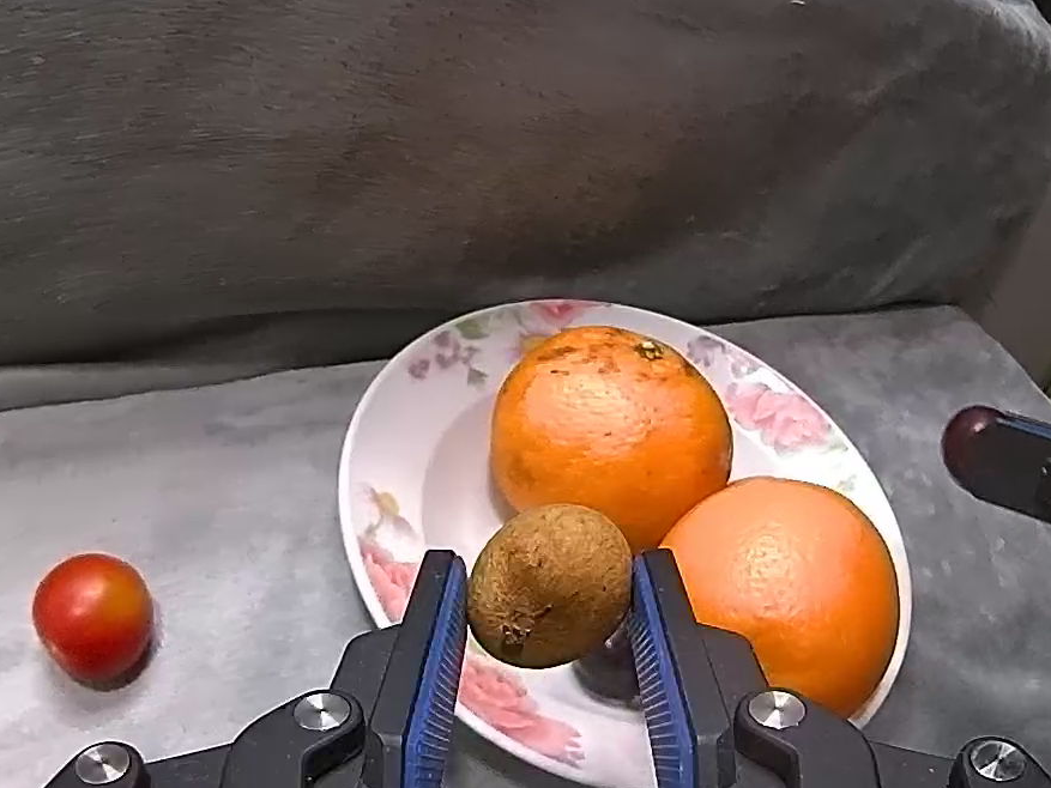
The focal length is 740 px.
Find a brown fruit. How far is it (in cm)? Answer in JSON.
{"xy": [553, 571], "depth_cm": 11.2}
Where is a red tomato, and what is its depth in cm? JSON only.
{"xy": [94, 604], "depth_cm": 14.7}
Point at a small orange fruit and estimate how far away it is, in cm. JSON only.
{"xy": [779, 561], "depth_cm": 14.4}
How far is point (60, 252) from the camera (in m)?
0.183
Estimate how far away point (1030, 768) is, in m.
0.060
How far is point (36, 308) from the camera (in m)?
0.194
